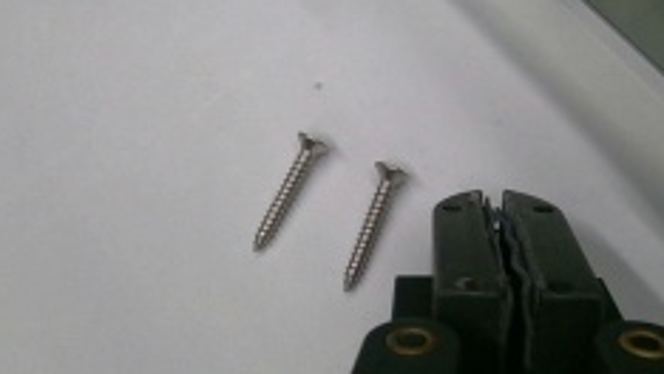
- How far is the spot at (554,264) from me, looking through this camera? In cm, please. Don't use digits.
- seven centimetres
- From the spot at (554,264), how far is the spot at (32,228)? In cm, please. Don't use digits.
- eleven centimetres
- what is distance of the spot at (32,228) to the camera
In cm, please. Don't use digits.
- fourteen centimetres
- The spot at (75,369) to the spot at (429,117), how far? In cm, please. Don't use digits.
- eight centimetres
- What's the depth to the spot at (75,369)? In cm, please. Don't use digits.
- twelve centimetres
- How far would I have to move to get from the spot at (597,66) to the spot at (293,86) in a straight line? In cm, please. Don't use digits.
- six centimetres
